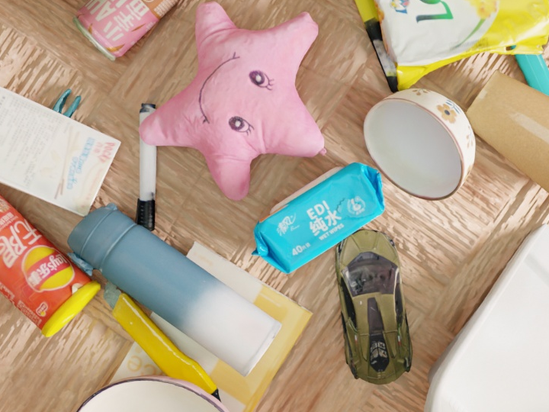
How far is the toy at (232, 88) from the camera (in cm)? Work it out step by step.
Edges: (225, 11), (225, 195)
Real span across the view: about 18.0 cm
Apparent span = 195 - 11 = 184 px
Focal length: about 700 px
Depth = focal length * real span / apparent span = 700 * 18.0 / 184 = 68.5 cm
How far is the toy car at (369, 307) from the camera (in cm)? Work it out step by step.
Edges: (361, 228), (382, 384)
Real span across the view: about 16.0 cm
Apparent span = sqrt((382 - 361)^2 + (384 - 228)^2) = 157 px
Depth = focal length * real span / apparent span = 700 * 16.0 / 157 = 71.3 cm
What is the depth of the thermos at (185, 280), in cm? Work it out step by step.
Edges: (80, 220), (264, 351)
Real span across the view: about 22.2 cm
Apparent span = sqrt((264 - 80)^2 + (351 - 220)^2) = 226 px
Depth = focal length * real span / apparent span = 700 * 22.2 / 226 = 68.8 cm
